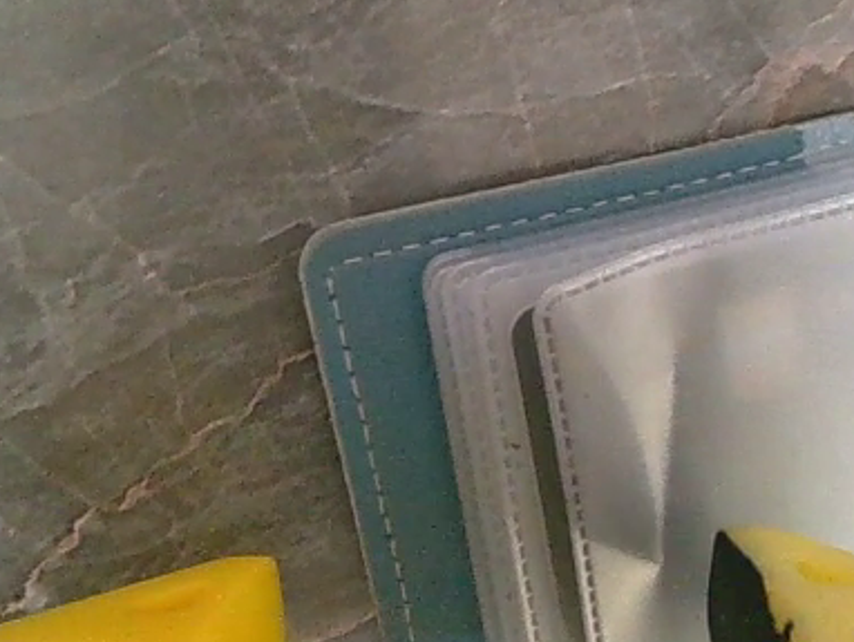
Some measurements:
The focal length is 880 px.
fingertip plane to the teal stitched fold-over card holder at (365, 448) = 1 cm.
